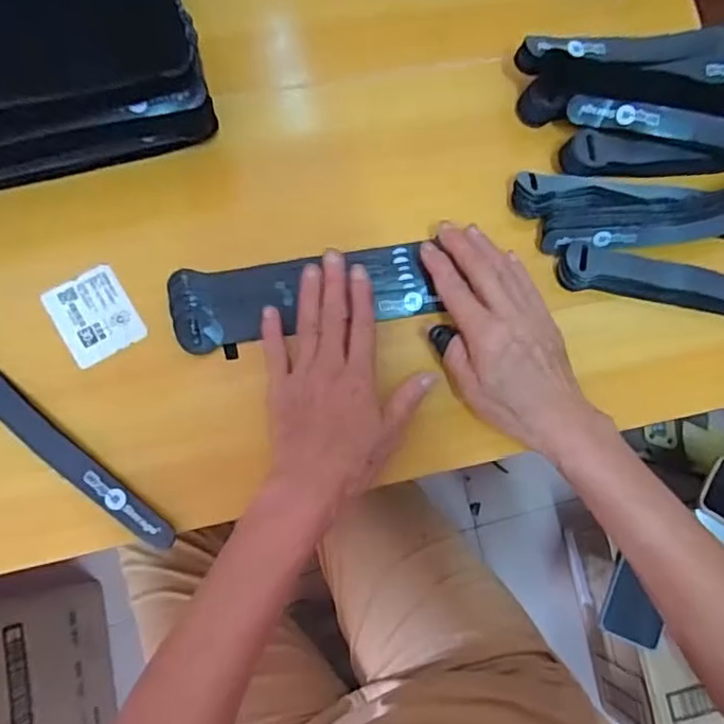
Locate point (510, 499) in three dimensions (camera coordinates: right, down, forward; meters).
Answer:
(0.225, 0.210, 0.866)

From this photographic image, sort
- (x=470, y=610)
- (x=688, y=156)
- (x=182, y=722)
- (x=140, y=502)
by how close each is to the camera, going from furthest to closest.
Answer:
(x=470, y=610)
(x=688, y=156)
(x=140, y=502)
(x=182, y=722)

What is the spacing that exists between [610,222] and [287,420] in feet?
0.87

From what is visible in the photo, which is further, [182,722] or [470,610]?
[470,610]

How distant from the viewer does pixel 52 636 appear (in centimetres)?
70.7

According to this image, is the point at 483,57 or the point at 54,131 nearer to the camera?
the point at 54,131

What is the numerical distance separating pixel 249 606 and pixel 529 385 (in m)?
0.20

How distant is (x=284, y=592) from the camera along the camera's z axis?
31.9cm

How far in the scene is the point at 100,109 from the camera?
407 millimetres

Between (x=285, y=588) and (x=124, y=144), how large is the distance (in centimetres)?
30.9

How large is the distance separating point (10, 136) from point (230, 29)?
7.11 inches

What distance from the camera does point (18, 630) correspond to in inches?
25.55

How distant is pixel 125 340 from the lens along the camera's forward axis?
418mm

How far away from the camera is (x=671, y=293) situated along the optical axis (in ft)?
1.37

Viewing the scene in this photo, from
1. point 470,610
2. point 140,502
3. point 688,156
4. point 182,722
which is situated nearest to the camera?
point 182,722

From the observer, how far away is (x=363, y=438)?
1.195 ft

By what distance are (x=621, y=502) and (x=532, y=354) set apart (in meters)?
0.10

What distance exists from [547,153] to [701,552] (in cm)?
30.5

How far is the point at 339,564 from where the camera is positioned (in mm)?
533

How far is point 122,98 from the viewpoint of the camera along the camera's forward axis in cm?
40.3

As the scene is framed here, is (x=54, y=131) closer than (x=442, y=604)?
Yes

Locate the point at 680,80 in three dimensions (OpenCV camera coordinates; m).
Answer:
(0.241, -0.211, 0.456)

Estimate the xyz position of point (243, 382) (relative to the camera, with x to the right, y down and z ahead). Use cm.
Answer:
(-8.0, 1.6, 41.6)
